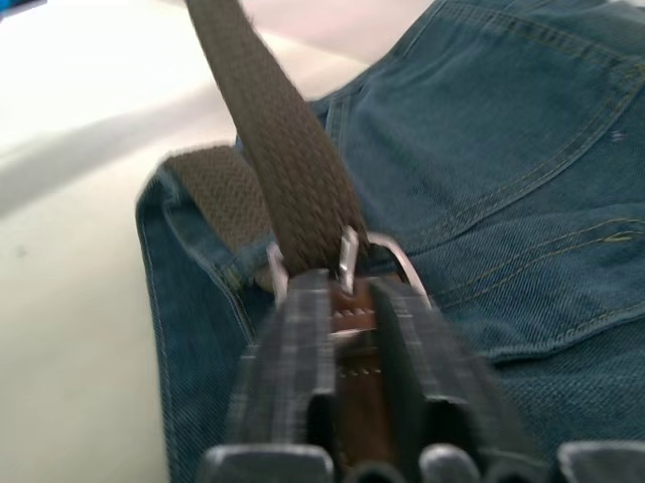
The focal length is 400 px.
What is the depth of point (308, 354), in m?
0.064
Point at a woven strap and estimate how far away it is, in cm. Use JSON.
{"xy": [309, 196], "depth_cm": 11.1}
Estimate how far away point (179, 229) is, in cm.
17.6
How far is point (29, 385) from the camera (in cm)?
14.9
